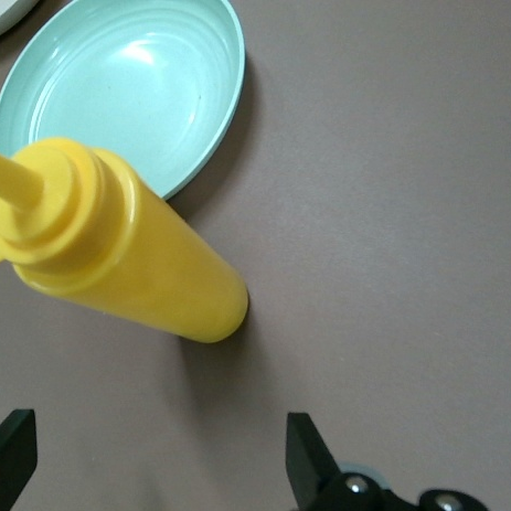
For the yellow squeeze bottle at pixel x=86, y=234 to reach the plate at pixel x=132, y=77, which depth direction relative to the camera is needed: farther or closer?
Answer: farther
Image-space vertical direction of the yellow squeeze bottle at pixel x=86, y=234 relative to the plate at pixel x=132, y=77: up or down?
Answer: down
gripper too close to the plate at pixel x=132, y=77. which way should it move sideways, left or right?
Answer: right
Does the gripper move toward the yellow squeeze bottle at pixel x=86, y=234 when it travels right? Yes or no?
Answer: No.
